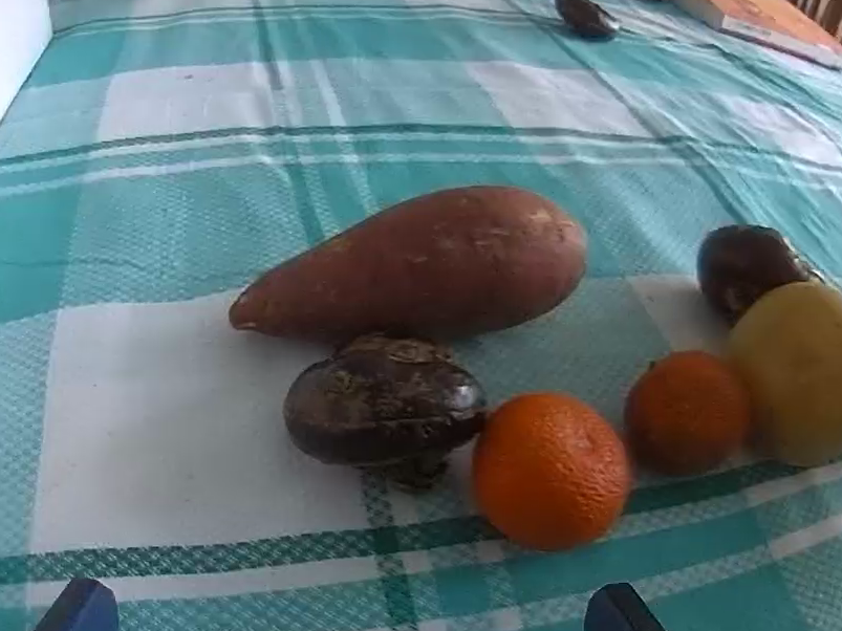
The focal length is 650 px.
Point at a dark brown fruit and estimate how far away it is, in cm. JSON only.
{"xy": [382, 404], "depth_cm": 12.6}
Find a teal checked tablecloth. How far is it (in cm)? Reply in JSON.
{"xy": [314, 63], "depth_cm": 28.7}
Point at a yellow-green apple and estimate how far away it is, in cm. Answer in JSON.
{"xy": [812, 372], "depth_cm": 12.8}
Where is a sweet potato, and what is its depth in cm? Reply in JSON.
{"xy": [418, 278], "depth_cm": 14.9}
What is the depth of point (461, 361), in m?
0.171
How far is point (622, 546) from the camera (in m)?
0.140
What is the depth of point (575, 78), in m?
0.303
